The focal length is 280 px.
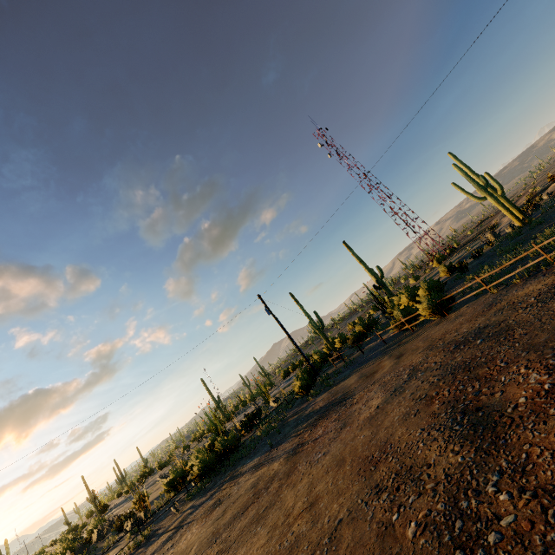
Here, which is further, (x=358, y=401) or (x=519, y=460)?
(x=358, y=401)

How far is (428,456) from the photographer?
4.75 metres

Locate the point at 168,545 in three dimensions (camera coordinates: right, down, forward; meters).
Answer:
(-4.20, 10.36, 10.71)

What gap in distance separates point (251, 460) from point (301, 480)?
7619 mm

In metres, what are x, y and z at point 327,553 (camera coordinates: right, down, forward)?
(0.79, 4.38, 4.40)

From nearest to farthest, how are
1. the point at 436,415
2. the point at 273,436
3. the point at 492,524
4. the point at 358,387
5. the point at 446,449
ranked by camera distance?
the point at 492,524, the point at 446,449, the point at 436,415, the point at 358,387, the point at 273,436

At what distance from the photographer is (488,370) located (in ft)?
19.7

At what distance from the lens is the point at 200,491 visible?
15719mm

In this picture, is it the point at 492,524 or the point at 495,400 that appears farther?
the point at 495,400

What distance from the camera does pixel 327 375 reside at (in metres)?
22.6

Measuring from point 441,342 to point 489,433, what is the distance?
677 cm

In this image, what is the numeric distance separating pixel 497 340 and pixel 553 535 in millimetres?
5439

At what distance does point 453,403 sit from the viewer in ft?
18.8

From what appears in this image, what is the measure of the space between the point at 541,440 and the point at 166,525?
17513 mm

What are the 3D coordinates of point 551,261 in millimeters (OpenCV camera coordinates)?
(9336, -547, 9469)

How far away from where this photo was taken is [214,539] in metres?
8.22

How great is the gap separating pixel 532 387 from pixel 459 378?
218cm

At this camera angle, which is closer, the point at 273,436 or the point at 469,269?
the point at 273,436

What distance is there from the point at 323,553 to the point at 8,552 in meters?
52.9

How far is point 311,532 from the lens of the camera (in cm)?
517

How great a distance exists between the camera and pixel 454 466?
411cm

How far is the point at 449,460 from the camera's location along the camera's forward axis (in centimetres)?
429

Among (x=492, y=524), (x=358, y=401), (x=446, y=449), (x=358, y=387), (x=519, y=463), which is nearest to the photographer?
(x=492, y=524)
